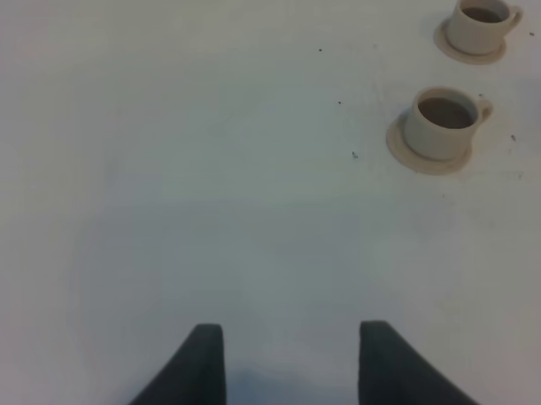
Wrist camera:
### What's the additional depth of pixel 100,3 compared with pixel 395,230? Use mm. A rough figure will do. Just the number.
135

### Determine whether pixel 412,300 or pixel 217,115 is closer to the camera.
pixel 412,300

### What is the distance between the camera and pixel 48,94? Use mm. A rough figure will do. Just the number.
451

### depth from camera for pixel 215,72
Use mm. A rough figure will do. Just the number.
475

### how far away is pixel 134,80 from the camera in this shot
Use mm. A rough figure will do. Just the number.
465

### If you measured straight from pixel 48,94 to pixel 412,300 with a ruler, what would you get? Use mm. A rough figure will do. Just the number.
332

